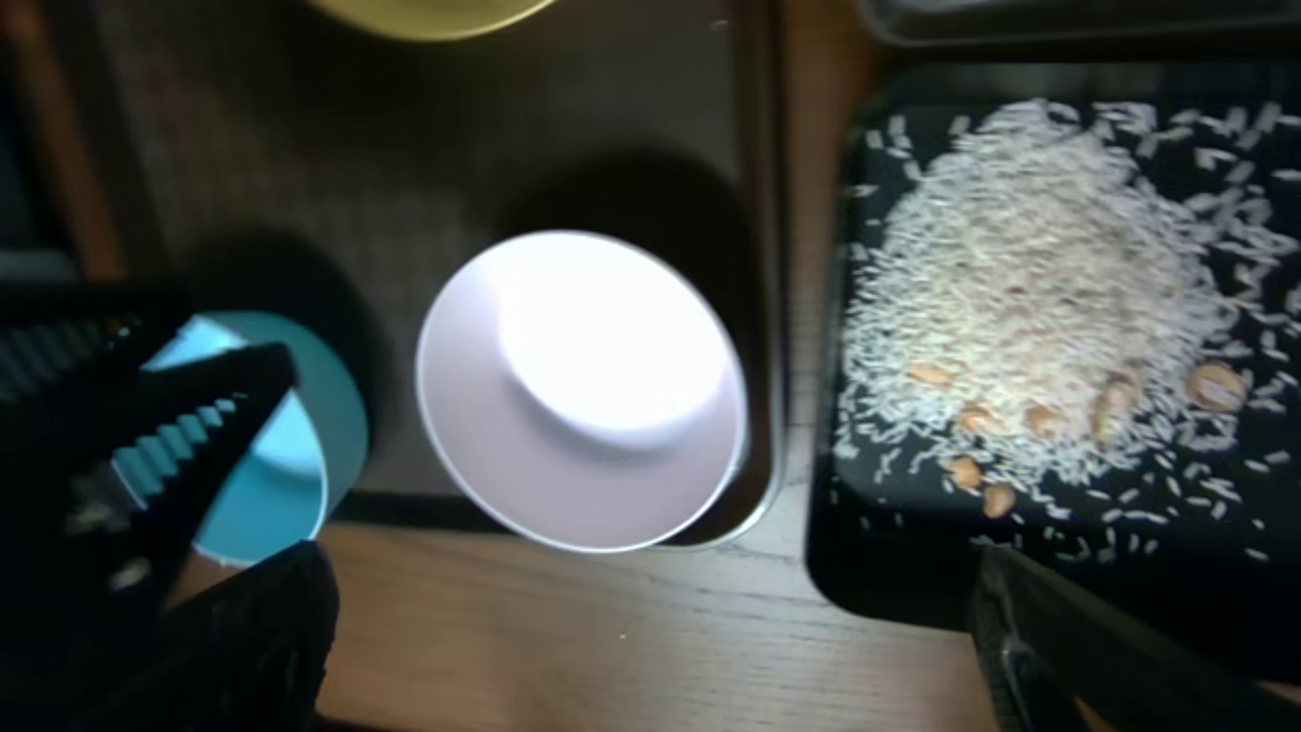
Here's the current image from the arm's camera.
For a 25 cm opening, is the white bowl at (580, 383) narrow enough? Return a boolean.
true
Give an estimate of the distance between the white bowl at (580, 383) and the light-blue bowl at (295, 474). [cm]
17.3
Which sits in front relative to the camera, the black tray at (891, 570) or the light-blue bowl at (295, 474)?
black tray
